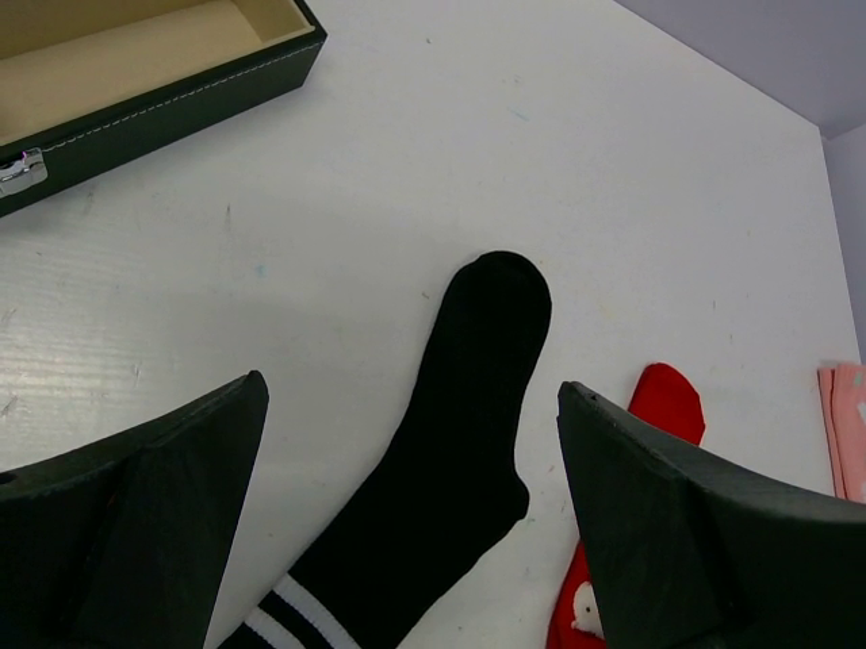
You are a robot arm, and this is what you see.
Operator: To guard the red sock near 666,399 against a sideways collision with the black sock near 443,494, on which side of the red sock near 666,399 should a bumper go, left or right?
Robot: left
Operator: From the camera's point of view, which way should the gripper move to reach the red sock near 666,399, left or right?
Robot: right
